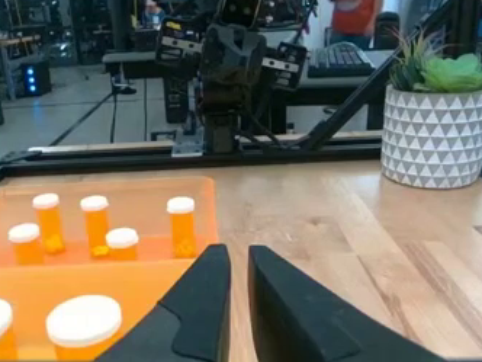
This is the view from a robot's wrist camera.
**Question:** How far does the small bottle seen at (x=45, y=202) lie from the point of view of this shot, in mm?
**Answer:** Roughly 489mm.

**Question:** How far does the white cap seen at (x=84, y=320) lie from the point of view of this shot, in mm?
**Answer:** Roughly 281mm.

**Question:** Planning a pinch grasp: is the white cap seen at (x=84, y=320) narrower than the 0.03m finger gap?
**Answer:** no

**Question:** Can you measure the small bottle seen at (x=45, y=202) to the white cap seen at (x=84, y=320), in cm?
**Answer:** Approximately 23.6cm.

